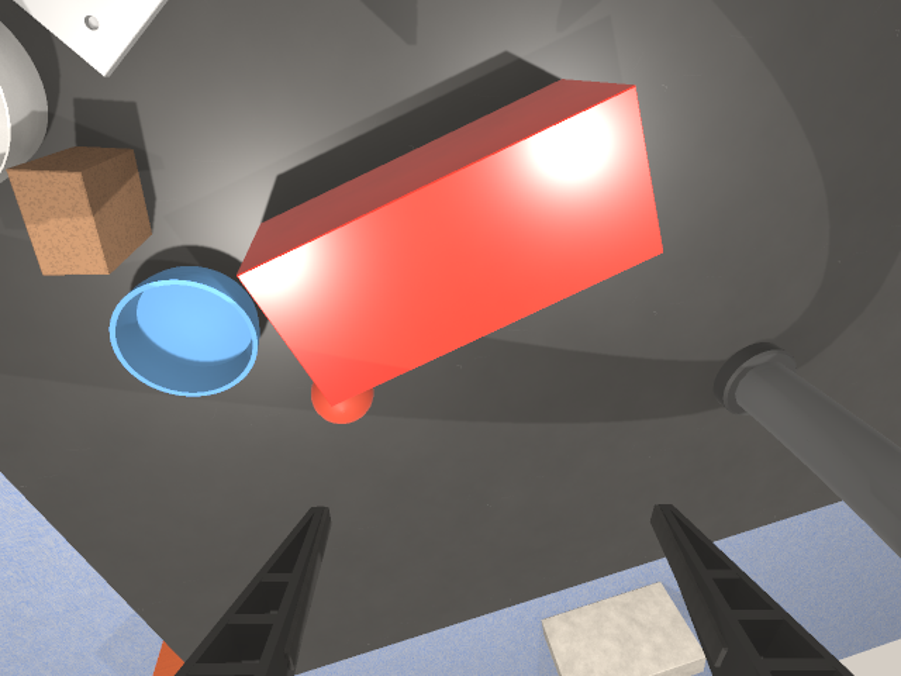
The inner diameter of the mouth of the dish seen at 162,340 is 3.7 in.
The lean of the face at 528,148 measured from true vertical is 90 deg.
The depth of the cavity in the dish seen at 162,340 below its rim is 1.3 in.
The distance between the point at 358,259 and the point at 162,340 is 8.4 in.
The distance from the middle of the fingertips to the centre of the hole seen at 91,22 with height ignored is 8.1 in.
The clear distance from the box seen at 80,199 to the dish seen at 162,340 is 0.9 in.
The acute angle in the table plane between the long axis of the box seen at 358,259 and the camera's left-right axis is 22 deg.
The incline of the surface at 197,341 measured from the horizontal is 0 deg.
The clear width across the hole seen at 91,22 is 0.3 in.
